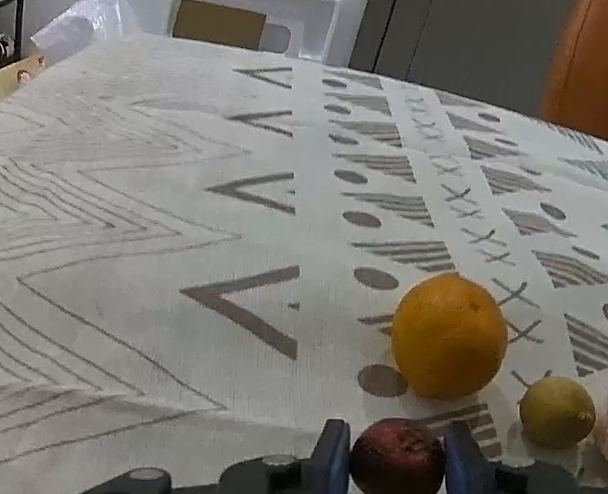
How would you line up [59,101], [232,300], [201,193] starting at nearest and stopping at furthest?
[232,300], [201,193], [59,101]

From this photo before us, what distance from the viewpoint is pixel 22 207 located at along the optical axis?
0.778 feet

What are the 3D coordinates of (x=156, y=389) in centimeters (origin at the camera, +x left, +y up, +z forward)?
(4.6, -4.3, 17.9)

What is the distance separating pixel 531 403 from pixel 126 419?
130 mm

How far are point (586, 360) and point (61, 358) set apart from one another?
203 mm

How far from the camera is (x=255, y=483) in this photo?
9.3 cm

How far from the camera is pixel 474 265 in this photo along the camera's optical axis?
0.853ft

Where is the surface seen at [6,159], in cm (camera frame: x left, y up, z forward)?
(14.5, 4.4, 26.5)

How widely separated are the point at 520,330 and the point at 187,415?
0.138 meters

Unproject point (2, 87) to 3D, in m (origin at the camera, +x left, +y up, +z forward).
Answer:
(0.806, 0.423, 1.410)

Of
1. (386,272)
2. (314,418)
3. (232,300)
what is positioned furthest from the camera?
(386,272)

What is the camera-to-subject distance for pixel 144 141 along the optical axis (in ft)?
1.007

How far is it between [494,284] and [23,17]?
5.706 ft

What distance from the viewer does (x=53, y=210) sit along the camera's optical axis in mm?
239

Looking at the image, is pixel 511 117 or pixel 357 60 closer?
pixel 511 117

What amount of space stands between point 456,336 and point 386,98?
0.915 ft

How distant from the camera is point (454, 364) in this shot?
0.186m

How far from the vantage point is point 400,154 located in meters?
0.352

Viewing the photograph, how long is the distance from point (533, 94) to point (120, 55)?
1484mm

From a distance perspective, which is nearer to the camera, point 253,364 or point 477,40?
point 253,364

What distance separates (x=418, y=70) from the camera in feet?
5.310

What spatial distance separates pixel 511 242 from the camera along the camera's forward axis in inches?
11.20

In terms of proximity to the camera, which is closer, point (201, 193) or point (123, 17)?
point (201, 193)
